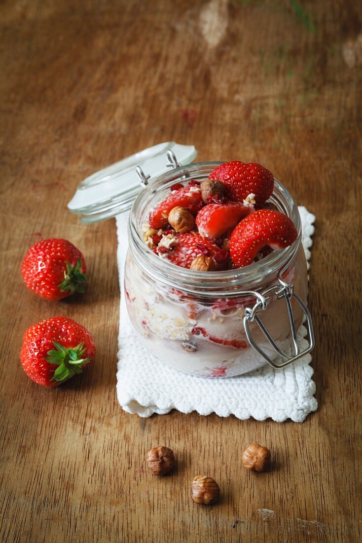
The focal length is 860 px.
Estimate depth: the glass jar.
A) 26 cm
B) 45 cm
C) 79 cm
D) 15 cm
B

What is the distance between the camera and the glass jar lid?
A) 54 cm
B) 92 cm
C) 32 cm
A

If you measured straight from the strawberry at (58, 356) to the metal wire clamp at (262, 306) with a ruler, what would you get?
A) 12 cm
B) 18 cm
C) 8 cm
A

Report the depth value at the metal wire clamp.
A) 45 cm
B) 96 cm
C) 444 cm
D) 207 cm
A

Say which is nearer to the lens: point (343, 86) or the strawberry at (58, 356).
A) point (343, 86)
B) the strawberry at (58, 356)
B

